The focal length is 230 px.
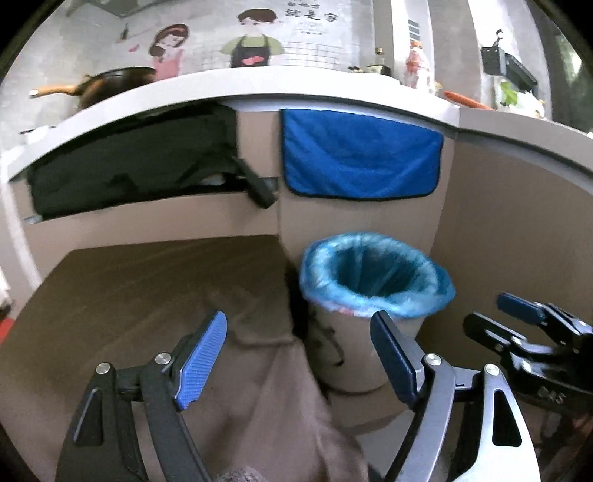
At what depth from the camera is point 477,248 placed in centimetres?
38.7

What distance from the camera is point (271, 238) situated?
0.462 metres

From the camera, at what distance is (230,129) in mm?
352

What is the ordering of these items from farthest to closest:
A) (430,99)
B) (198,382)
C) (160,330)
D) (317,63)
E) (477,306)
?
(317,63)
(477,306)
(430,99)
(160,330)
(198,382)

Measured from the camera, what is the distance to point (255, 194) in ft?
1.312

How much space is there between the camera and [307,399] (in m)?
0.188

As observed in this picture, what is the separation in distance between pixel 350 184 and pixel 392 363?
1.283 ft

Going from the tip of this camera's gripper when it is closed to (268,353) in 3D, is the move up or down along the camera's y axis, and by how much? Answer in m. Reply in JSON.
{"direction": "down", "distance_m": 0.078}

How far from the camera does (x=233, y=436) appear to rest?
0.145 m

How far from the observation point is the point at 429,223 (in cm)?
51.0

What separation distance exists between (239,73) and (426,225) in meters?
0.534

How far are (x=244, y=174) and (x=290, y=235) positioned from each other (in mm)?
165

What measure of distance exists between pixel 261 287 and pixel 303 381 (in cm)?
16.0

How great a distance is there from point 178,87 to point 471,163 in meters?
0.610

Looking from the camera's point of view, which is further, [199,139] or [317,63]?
[317,63]

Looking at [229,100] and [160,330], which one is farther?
[229,100]

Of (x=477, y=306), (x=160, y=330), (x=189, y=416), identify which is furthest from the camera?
(x=477, y=306)

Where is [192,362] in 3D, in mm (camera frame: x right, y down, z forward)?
(-39, 42, 72)

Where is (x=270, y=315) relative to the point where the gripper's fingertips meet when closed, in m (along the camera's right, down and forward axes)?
(-0.034, 0.048, 0.152)

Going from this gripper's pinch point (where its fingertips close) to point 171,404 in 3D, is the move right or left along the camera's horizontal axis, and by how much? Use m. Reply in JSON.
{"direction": "left", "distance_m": 0.038}

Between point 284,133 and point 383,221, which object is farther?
point 383,221

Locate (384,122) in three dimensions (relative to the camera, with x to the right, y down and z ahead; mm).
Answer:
(171, -249, 372)

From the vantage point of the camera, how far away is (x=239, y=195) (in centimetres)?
42.6

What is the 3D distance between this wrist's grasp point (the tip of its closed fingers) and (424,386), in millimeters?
84

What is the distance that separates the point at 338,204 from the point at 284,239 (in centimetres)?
13.6

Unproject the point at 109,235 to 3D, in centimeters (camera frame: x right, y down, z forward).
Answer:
(-45.8, -3.5, 41.7)

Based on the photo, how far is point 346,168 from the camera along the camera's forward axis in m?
0.410
